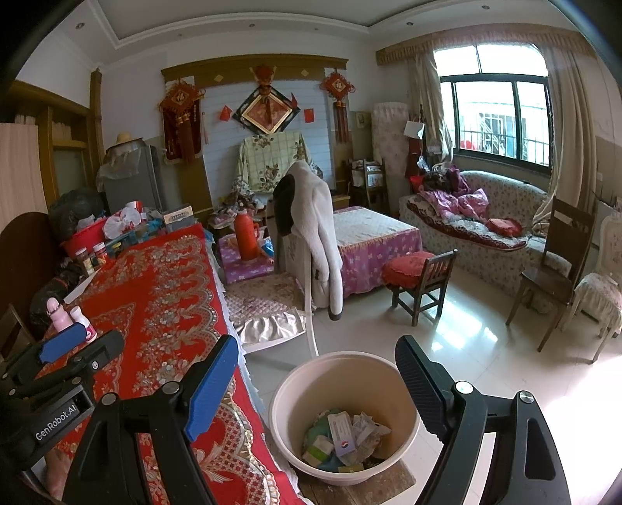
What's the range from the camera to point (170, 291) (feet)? 2.2 feet
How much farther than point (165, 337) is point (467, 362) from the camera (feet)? 2.2 feet
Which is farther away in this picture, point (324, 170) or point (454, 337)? Point (324, 170)
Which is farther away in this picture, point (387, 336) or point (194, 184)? Point (194, 184)
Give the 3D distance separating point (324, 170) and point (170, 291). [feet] 9.9 feet
